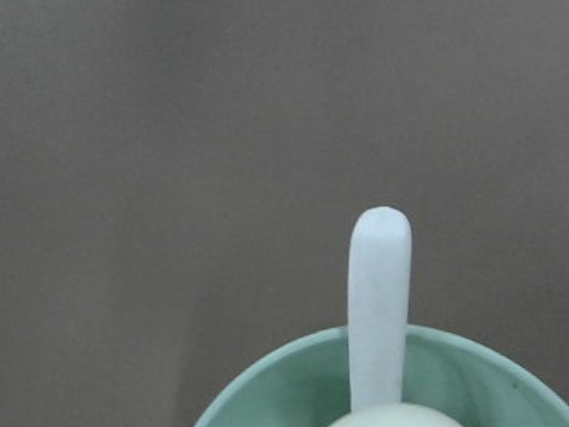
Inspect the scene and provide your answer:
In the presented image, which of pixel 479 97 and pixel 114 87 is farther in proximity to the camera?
pixel 114 87

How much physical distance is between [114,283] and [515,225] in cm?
15.9

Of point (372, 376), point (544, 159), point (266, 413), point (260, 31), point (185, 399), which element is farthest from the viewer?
point (260, 31)

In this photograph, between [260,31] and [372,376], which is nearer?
[372,376]

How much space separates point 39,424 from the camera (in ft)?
0.96

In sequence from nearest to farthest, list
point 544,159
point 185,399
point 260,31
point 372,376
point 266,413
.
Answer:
point 372,376 < point 266,413 < point 544,159 < point 185,399 < point 260,31

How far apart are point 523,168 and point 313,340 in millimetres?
104

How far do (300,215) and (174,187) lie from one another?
55mm

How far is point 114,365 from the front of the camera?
0.29m

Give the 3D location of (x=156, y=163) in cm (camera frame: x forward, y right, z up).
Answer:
(30.1, -5.3, 2.1)

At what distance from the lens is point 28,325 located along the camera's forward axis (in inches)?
11.97

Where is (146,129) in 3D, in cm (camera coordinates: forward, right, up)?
(30.5, -5.8, 3.5)

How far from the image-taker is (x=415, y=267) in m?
0.26

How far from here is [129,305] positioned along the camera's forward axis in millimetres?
292

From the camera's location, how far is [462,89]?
0.882 feet

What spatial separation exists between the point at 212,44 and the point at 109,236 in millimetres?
91

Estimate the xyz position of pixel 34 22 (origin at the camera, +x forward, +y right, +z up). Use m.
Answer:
(0.333, -0.113, 0.087)

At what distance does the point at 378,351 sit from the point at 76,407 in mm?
148

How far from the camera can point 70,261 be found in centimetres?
30.4

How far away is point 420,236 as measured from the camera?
0.26 metres

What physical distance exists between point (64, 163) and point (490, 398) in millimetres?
200

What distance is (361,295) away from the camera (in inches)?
7.75

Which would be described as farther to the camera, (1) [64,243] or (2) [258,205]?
(1) [64,243]
